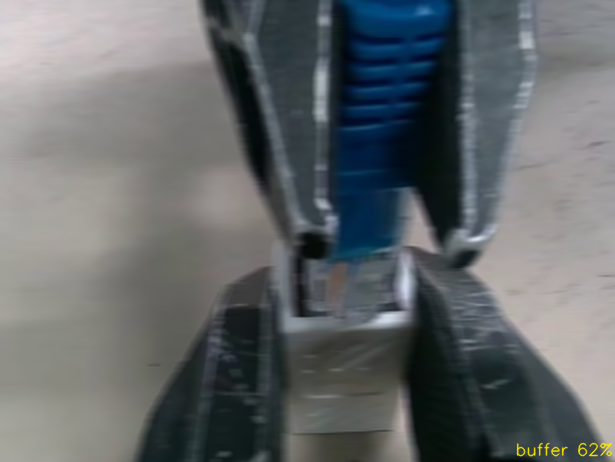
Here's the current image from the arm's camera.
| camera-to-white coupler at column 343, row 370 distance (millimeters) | 86 |
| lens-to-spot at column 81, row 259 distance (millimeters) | 123 |
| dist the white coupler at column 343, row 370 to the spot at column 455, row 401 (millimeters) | 24 |
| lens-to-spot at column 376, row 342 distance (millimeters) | 82 |
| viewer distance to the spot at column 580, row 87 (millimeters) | 170 |
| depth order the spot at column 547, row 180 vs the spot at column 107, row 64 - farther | spot at column 107, row 64 |
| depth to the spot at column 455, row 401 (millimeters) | 65 |
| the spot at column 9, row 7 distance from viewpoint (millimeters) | 209 |
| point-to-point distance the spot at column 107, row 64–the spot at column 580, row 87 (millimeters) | 145 |
